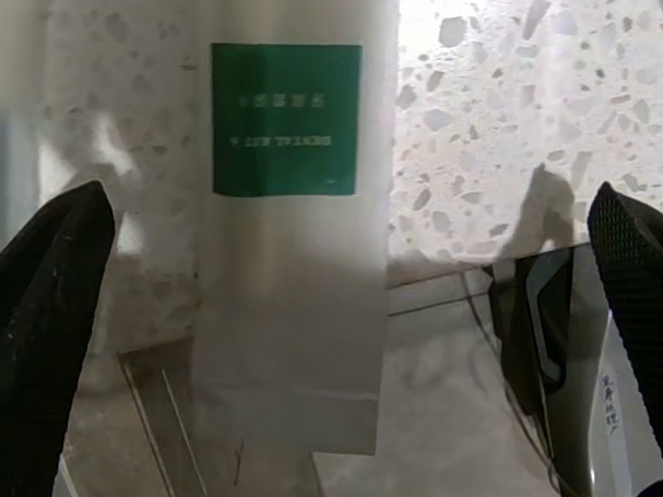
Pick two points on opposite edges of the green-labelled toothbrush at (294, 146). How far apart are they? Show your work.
Actual size ≈ 3.5 cm
Edges: (207, 145), (390, 148)
Size in the image = √((390 − 207)² + (148 − 145)²) = 183 px
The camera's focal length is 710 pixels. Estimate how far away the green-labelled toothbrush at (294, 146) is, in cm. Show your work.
Depth = focal length × actual size ÷ size in the image = 710 × 3.5 ÷ 183 = 13.6 cm
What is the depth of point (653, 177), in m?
0.144
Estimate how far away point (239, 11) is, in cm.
12.5
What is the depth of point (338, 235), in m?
0.140
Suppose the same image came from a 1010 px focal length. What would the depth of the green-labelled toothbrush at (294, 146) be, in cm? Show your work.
Depth = focal length × actual size ÷ size in the image = 1010 × 3.5 ÷ 183 = 19.3 cm
